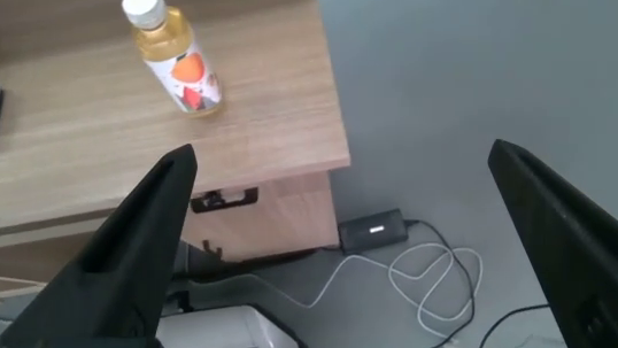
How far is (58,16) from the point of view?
25.77 inches

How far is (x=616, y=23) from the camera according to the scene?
4.810 feet

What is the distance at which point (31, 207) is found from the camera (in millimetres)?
518

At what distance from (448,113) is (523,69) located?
13.91 inches

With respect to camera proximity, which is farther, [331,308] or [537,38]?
[537,38]

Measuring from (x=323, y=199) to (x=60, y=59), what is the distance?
0.514m

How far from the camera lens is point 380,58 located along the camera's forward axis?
59.08 inches

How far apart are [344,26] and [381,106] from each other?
0.421 meters

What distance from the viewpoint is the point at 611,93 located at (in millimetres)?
1346

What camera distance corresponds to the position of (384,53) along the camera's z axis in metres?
1.506

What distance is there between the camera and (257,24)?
60.6 cm

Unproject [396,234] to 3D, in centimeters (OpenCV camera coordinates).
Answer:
(28.1, 19.4, 118.8)

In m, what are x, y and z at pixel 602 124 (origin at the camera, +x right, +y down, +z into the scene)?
(1.039, -0.175, 1.301)

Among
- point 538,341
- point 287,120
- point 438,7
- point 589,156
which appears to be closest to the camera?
point 287,120

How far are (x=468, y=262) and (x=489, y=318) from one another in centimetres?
17.2

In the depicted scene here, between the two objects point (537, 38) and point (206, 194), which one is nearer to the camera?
point (206, 194)

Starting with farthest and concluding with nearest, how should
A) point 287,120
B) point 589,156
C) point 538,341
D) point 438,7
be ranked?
point 438,7 → point 589,156 → point 538,341 → point 287,120

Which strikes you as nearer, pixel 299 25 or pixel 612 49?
pixel 299 25

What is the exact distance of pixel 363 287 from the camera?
3.841ft

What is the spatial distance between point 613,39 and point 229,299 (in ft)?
5.673

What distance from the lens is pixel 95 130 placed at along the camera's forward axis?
555 millimetres

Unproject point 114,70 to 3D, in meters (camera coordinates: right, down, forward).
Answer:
(-0.310, -0.165, 0.595)

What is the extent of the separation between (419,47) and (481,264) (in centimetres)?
86.9
